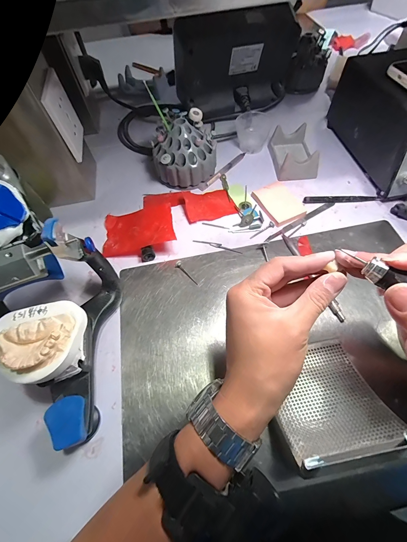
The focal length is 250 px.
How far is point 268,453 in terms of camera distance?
23.3 centimetres

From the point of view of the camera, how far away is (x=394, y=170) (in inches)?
13.82

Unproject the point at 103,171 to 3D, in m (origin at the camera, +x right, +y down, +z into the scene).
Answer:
(-0.186, -0.186, 0.460)

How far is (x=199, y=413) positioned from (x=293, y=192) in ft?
1.165

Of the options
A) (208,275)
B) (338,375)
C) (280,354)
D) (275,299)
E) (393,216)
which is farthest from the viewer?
(393,216)

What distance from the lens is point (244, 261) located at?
13.44 inches

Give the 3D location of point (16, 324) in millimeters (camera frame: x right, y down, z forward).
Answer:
(-171, 49, 225)

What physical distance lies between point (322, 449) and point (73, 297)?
317mm

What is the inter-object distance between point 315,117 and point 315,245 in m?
0.347

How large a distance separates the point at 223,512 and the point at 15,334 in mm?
217

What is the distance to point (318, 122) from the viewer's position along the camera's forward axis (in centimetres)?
52.0

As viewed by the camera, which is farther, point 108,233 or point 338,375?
point 108,233

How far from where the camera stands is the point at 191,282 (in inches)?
12.94

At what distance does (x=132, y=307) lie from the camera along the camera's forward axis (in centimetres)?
31.6

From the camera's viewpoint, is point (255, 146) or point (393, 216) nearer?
point (393, 216)

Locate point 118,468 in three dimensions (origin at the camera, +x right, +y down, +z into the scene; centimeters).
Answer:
(-8.0, 18.7, 23.3)

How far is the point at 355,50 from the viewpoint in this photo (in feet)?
2.250

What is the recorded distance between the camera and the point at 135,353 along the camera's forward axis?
28.6 cm

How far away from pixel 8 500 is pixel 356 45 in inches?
45.37

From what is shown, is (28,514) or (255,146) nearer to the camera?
(28,514)

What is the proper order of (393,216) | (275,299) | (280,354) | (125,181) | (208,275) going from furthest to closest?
(125,181), (393,216), (208,275), (275,299), (280,354)

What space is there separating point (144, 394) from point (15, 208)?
0.725ft

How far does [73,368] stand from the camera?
0.787ft
